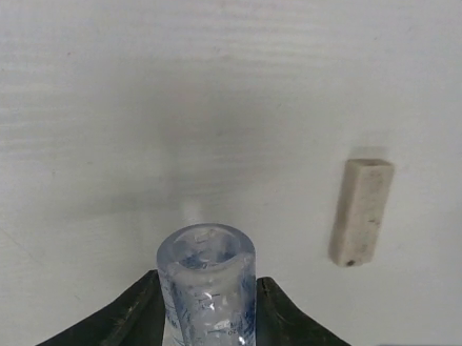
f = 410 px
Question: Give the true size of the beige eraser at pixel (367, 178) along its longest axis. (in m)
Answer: 0.054m

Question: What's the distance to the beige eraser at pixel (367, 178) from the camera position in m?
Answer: 0.190m

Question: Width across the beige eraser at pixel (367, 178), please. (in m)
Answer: 0.022m

